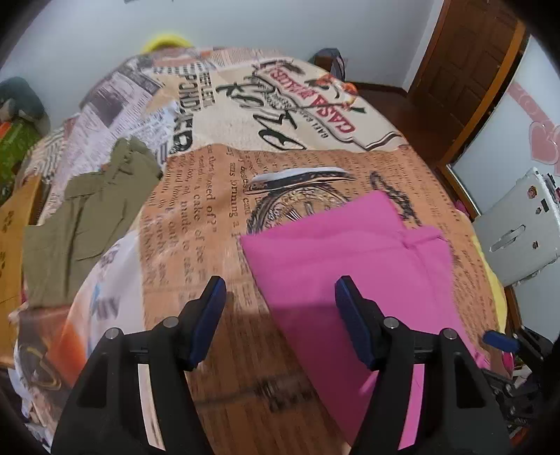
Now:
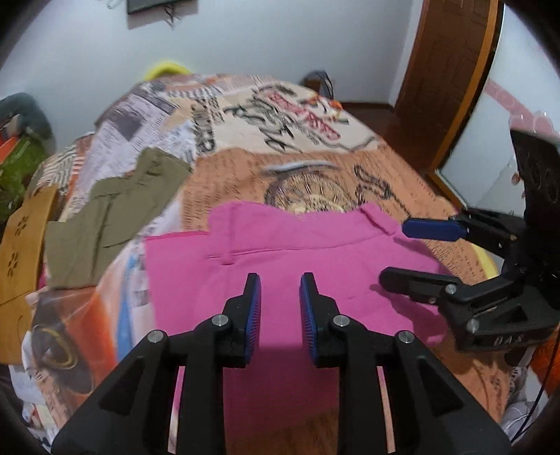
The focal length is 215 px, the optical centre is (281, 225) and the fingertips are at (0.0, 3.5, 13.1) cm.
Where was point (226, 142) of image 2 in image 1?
[207, 136]
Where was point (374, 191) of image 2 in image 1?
[393, 208]
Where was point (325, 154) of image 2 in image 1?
[334, 154]
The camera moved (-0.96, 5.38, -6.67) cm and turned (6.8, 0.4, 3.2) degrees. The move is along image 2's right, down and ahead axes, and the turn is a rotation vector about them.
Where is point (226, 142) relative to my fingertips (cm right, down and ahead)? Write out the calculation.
Match in image 1: (207, 136)
Lens distortion: noticeable, but triangulation still works here
Without the rotation = (207, 136) rotated by (-6.8, -0.4, -3.2) degrees = (204, 169)
Shift in y = 169 − 142 = 27 px
Pixels from centre = 169 − 225 = -56 px
Depth = (focal length × move down − pixels from centre × move ahead) ÷ shift = (215 × 5.38 − (-56) × (-6.67)) ÷ 27 = (1156.7 − 373.52) ÷ 27 = 783.18 ÷ 27 = 29.0 cm
Right of the camera ≈ -7.9 cm
Down from the camera ≈ -12.1 cm
From the fingertips = (right, down, depth) − fingertips = (-7.9, -12.1, 29.0) − (0.0, 3.5, 13.1) = (-7.9, -15.6, 15.9) cm
Between the fingers? no
